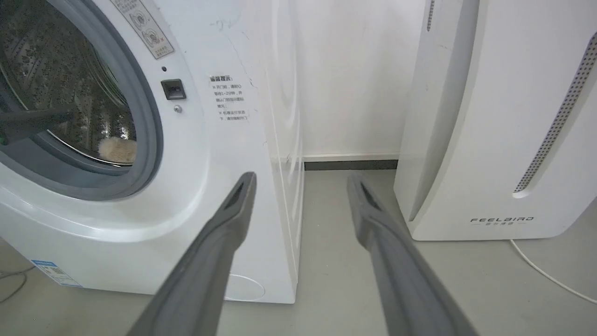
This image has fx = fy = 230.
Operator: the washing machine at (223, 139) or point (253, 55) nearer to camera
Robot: point (253, 55)
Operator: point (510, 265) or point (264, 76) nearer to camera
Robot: point (264, 76)
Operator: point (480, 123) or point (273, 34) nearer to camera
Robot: point (273, 34)
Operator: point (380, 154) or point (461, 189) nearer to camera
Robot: point (461, 189)
